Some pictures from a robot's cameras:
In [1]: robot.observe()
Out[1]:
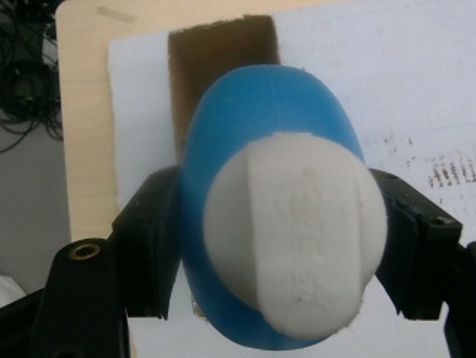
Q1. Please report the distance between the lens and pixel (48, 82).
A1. About 121.3 cm from the camera.

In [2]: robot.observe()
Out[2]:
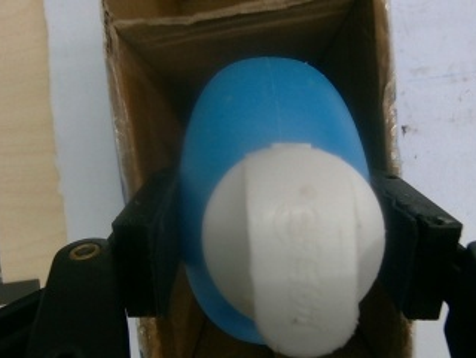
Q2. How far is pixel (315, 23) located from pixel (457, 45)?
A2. 21.2 cm

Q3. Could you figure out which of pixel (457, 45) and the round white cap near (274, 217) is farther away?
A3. Pixel (457, 45) is the farther one.

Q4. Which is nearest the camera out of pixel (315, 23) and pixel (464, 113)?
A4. Looks like pixel (315, 23).

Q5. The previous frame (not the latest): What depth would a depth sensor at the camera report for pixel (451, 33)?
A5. The camera is 43.9 cm from pixel (451, 33).

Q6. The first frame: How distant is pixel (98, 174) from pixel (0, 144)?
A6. Just about 104.2 cm.

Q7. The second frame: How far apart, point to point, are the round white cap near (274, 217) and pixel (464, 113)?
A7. Estimated: 28.3 cm.

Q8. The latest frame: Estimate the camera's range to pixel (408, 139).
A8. 26.9 cm from the camera.

